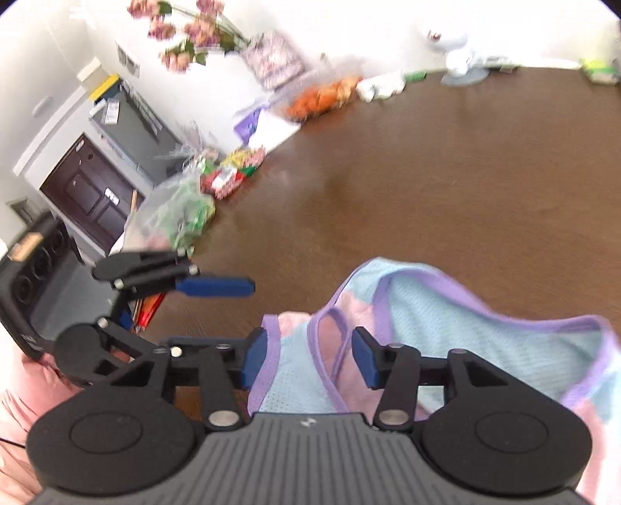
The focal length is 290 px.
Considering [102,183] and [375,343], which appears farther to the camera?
[102,183]

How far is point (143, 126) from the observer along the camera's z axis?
2.336 meters

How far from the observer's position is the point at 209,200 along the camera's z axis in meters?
0.512

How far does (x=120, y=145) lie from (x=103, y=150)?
1.494m

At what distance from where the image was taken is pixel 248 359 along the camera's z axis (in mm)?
97

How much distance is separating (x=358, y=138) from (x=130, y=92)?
2.972m

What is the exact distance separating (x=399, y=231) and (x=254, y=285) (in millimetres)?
127

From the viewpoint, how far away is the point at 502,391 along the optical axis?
5.6 centimetres

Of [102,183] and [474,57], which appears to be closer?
[474,57]

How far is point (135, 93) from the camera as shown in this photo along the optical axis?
2.111 metres

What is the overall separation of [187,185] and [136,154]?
2.543 m

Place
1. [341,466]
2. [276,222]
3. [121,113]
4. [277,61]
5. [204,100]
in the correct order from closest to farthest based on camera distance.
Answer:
[341,466]
[276,222]
[277,61]
[204,100]
[121,113]

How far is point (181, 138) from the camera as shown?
231.4cm

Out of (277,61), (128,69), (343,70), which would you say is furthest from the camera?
(128,69)

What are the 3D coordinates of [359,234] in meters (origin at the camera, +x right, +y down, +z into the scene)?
(0.045, -0.027, 0.262)

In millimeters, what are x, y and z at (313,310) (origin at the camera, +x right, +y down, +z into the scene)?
(2, 38, 236)

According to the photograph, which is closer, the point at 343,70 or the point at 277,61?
the point at 343,70

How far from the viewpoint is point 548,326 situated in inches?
4.37

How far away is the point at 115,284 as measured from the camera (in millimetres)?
190

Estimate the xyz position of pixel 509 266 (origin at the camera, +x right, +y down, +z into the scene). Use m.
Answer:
(0.130, 0.002, 0.158)

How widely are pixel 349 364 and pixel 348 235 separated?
128mm

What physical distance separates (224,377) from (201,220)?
47.4 centimetres

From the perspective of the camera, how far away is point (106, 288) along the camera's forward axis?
0.185 meters
